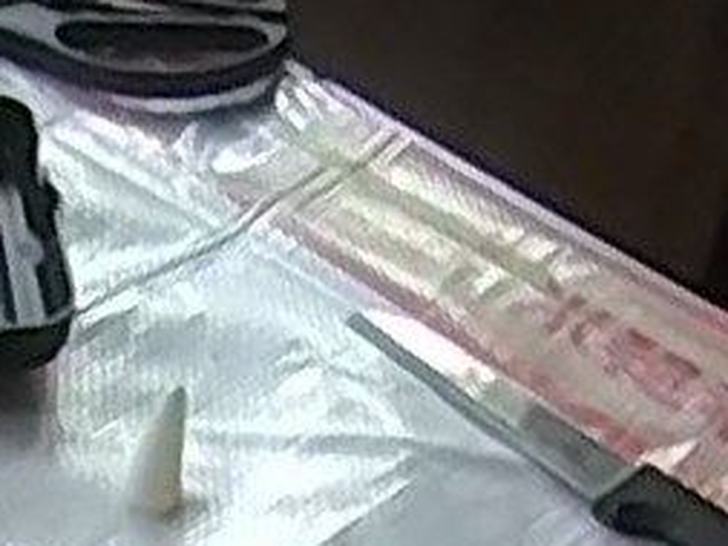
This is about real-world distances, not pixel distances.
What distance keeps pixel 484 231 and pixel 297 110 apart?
0.268 ft

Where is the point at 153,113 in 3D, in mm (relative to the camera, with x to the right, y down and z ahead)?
(-67, -51, 601)

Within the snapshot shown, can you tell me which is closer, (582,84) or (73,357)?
(73,357)

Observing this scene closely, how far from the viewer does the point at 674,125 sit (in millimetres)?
1796

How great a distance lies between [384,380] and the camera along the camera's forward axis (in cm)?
50.4

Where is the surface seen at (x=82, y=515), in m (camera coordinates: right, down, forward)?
(-0.066, 0.058, 0.439)

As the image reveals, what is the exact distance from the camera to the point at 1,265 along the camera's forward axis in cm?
50.8

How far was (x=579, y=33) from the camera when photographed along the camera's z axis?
1741mm

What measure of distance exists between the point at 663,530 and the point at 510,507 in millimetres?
36

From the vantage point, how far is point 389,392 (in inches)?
19.70

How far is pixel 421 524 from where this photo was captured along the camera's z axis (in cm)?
45.8

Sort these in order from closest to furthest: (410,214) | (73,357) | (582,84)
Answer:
(73,357) → (410,214) → (582,84)

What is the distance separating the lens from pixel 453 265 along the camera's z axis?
1.781 feet

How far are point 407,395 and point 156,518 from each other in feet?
0.279

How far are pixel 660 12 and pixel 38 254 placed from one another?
1290 millimetres

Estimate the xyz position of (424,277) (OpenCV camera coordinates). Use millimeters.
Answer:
(17, 1, 542)

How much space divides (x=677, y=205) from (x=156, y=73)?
4.175 ft

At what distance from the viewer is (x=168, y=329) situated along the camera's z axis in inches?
20.01

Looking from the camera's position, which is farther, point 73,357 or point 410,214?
point 410,214

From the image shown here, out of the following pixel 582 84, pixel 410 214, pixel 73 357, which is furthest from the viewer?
pixel 582 84

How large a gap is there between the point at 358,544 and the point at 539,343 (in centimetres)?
10.5

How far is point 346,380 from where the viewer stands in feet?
1.653
